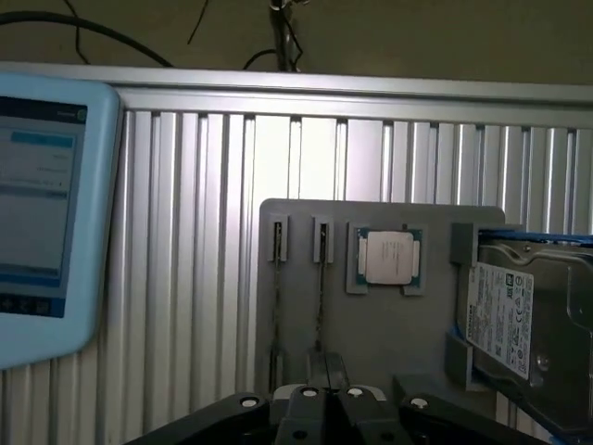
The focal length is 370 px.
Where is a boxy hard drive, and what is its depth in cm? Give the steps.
Pixel: (519, 325)
Edge pixels: (524, 233), (524, 410)
Size in pixels = 410 - 233 = 177 px
True size ≈ 10.6 cm
Depth = focal length * true size / size in pixels = 370 * 10.6 / 177 = 22.2 cm
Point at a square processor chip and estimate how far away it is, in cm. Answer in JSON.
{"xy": [387, 257], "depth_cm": 29.2}
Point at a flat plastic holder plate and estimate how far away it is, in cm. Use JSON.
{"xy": [409, 325], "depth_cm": 30.6}
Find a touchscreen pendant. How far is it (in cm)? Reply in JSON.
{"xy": [56, 212], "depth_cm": 27.8}
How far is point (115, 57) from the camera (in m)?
1.212
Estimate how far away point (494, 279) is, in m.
0.248
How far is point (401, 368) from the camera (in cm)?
30.7
